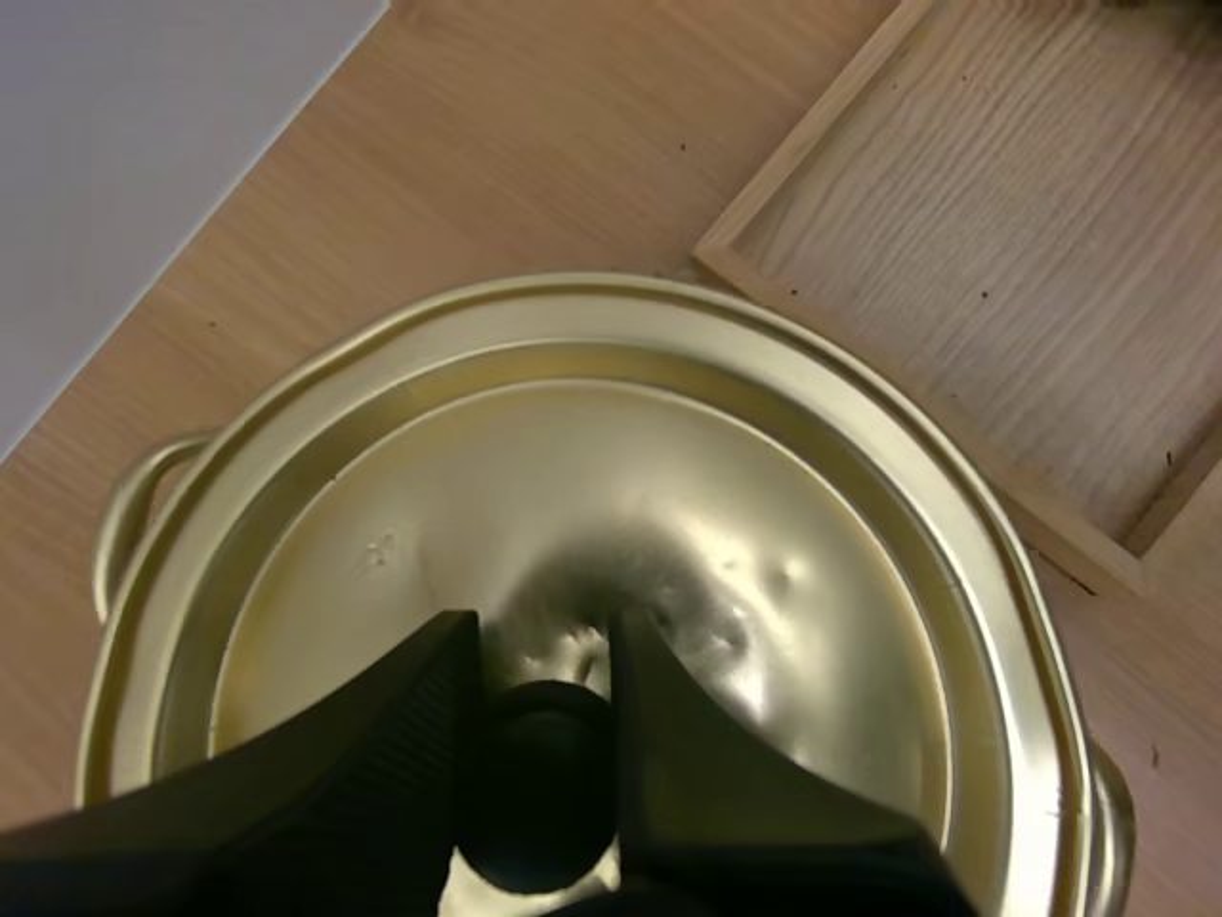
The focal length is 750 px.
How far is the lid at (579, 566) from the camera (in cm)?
13.3
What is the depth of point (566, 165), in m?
0.251
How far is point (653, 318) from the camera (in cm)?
13.6
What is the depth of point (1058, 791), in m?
0.124
